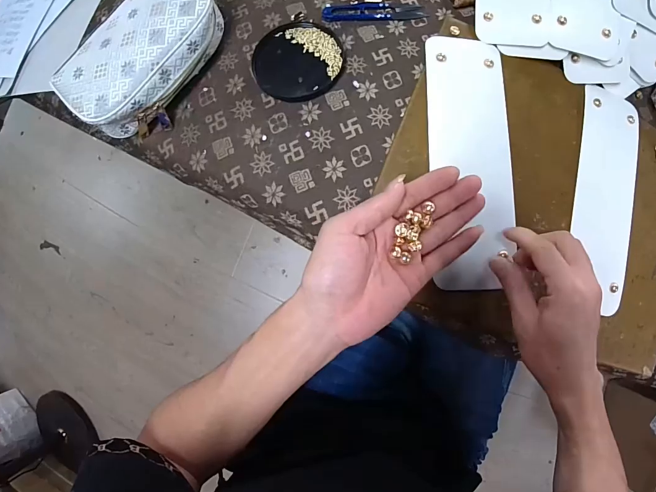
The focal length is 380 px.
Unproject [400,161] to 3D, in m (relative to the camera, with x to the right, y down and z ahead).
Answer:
(0.068, -0.082, 0.356)

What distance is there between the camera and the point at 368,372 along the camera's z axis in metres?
0.45

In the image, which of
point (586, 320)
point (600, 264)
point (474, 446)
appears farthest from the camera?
point (474, 446)

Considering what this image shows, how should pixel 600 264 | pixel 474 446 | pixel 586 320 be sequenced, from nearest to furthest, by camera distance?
pixel 586 320 → pixel 600 264 → pixel 474 446

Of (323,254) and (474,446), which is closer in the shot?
(323,254)

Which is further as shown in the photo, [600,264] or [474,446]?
[474,446]

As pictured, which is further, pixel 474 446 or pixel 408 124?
pixel 474 446

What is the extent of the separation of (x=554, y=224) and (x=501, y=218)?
63 mm

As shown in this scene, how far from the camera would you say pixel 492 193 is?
1.125 feet

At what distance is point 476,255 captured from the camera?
337 millimetres

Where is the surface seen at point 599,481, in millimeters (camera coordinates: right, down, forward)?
(245, 232, 240)

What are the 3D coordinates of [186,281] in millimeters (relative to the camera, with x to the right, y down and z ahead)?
(-441, 108, 1120)

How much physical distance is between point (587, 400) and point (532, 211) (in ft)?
0.65

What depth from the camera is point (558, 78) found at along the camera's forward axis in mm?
348

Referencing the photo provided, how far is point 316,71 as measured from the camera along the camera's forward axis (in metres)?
0.37

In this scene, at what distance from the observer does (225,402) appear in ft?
0.98

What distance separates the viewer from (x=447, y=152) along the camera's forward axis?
1.154 feet

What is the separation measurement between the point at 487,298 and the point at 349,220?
16.7cm

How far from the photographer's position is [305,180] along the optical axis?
0.37 m

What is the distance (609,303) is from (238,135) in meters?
0.44

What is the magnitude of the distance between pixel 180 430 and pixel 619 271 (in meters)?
0.48

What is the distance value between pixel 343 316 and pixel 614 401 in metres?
1.21

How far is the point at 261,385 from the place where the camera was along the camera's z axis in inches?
11.62
